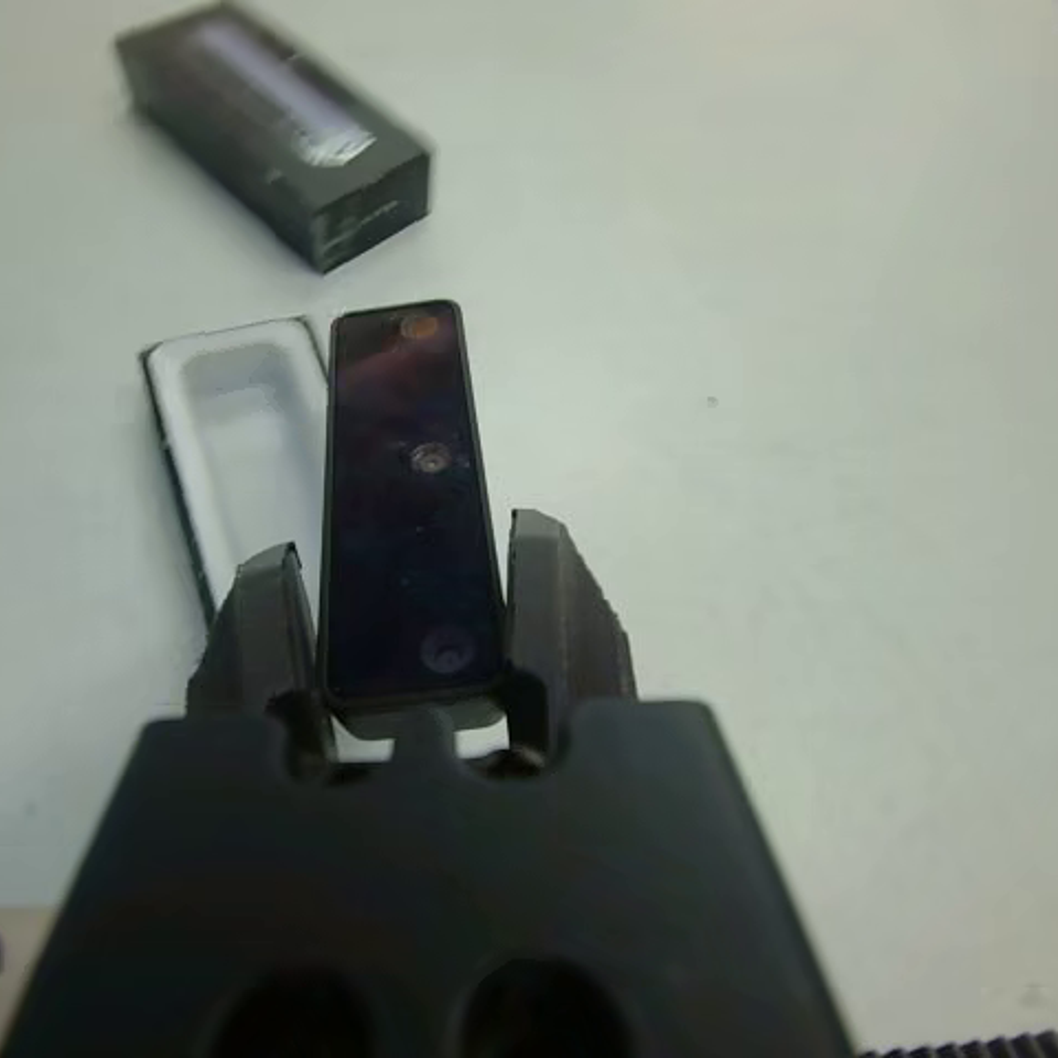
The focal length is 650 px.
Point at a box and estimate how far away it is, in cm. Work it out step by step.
Position in the image: (287, 137)
Edges: (221, 183), (322, 69)
Size in the image = sqrt((322 - 221)^2 + (183 - 69)^2) = 152 px
Real size ≈ 5.4 cm
Distance = focal length * real size / size in the image = 650 * 5.4 / 152 = 23.1 cm
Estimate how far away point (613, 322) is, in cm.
23.6
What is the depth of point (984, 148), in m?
0.307
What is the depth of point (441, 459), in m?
0.112
